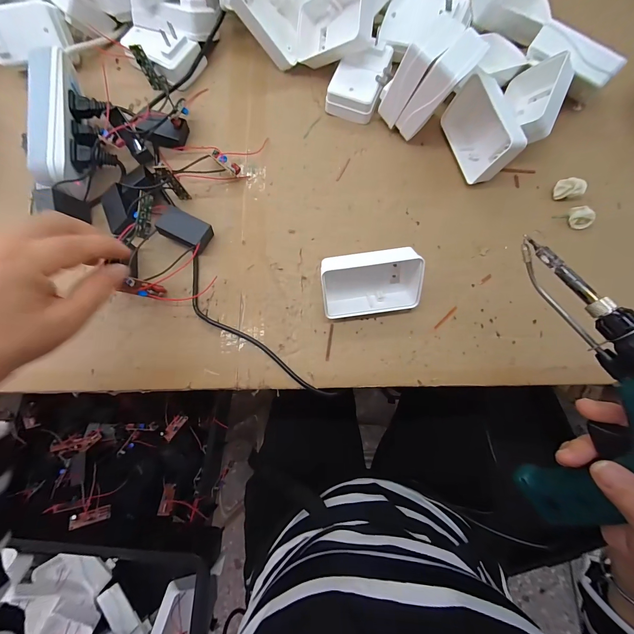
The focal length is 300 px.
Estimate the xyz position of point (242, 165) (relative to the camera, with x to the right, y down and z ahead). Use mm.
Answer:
(-85, -173, 342)

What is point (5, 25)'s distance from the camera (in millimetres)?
350

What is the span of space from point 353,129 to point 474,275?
21.4 cm

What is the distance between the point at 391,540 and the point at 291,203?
36.1 centimetres

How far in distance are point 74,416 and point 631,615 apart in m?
0.715

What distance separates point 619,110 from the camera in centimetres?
33.7

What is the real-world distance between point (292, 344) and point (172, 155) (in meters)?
0.267

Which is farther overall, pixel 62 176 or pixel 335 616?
pixel 62 176

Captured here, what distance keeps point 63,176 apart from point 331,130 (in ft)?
0.934

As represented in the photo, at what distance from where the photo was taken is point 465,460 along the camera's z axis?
46.9cm

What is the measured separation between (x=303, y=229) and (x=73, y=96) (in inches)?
11.41

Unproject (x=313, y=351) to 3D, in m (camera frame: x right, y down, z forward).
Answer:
(-0.004, 0.034, 0.295)

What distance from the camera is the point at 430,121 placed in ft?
1.126

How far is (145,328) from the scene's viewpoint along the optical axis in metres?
0.307

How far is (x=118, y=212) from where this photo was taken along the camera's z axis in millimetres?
314

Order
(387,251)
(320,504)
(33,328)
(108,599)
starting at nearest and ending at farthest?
1. (33,328)
2. (387,251)
3. (320,504)
4. (108,599)

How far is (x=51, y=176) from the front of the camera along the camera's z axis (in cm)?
29.1

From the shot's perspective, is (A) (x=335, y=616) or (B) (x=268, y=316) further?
(B) (x=268, y=316)

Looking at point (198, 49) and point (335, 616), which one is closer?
point (335, 616)

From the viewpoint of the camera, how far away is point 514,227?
0.312 metres

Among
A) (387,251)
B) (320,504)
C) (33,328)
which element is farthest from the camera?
(320,504)

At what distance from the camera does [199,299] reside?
1.011ft

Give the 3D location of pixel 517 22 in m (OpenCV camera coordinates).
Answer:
(0.216, -0.316, 0.322)
